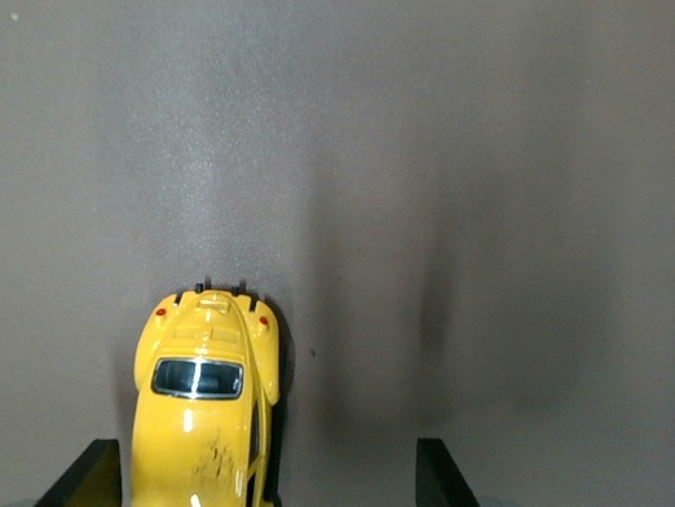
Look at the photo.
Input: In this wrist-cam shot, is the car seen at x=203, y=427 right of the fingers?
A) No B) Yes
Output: A)
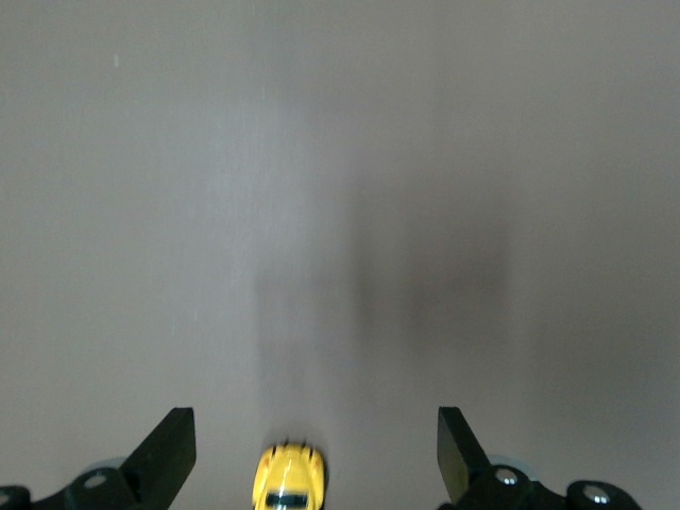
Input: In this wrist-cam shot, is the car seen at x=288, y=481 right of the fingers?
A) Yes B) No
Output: B)
